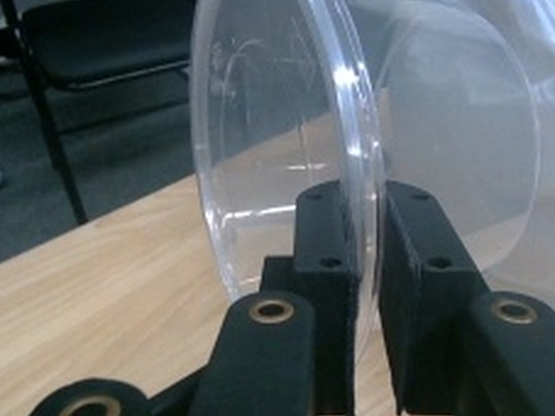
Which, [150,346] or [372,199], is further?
[150,346]

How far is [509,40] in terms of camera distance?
0.206 meters

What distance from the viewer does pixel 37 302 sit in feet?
1.243

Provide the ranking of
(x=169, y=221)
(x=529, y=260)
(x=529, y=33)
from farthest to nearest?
(x=169, y=221), (x=529, y=260), (x=529, y=33)

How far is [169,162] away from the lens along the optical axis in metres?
1.511

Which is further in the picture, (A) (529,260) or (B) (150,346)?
(B) (150,346)

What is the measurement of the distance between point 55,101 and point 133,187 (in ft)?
1.790

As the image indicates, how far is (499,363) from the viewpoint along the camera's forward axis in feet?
0.206

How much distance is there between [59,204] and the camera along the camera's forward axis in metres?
1.388

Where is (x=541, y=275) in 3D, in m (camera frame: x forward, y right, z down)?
(0.253, 0.131, 0.033)

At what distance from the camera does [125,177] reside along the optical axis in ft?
4.819

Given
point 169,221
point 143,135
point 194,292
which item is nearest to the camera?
point 194,292

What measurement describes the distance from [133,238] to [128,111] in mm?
1369

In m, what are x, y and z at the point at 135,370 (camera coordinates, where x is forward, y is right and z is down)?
(0.336, -0.088, 0.101)

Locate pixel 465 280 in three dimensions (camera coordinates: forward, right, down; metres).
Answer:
(0.077, 0.028, 0.011)

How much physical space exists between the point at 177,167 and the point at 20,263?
1.105 meters

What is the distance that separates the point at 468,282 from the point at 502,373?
1.7cm

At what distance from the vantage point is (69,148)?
61.60 inches

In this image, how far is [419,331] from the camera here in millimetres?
79

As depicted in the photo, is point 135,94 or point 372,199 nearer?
point 372,199

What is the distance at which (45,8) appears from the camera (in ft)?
4.014

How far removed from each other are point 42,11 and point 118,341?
1.093 m

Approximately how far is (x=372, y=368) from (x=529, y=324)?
0.281m
